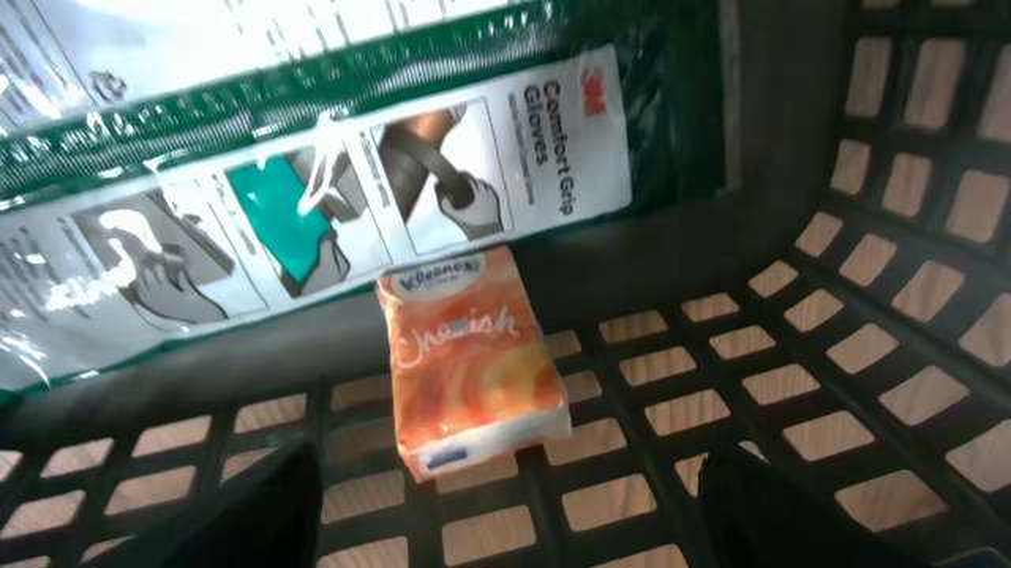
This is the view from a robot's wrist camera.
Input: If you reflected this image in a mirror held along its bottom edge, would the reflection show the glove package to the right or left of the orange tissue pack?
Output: left
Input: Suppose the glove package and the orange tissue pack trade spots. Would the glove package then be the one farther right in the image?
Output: yes
